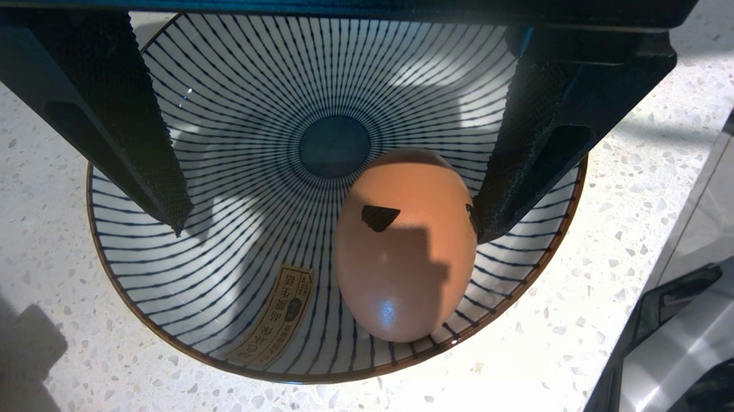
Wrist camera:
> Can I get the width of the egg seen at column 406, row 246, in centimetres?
4.0 cm
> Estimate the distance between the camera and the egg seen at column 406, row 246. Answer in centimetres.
9.5 cm
